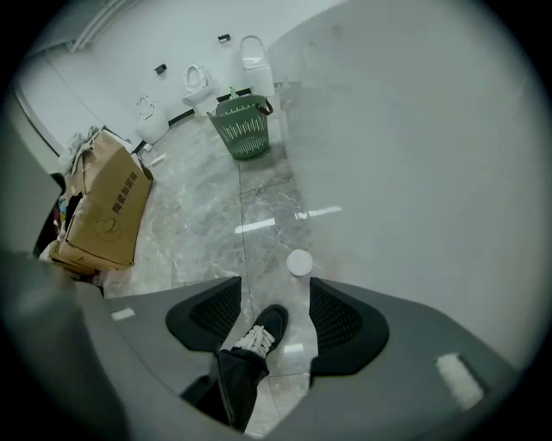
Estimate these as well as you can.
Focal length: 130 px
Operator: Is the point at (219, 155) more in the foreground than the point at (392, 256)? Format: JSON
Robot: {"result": false}
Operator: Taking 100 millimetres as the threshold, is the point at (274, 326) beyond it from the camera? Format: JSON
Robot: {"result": true}
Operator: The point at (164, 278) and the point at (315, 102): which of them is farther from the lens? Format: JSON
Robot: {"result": "point at (164, 278)"}
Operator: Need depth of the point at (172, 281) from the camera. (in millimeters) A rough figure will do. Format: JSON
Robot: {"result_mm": 479}
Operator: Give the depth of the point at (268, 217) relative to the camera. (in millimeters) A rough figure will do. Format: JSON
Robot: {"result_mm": 568}
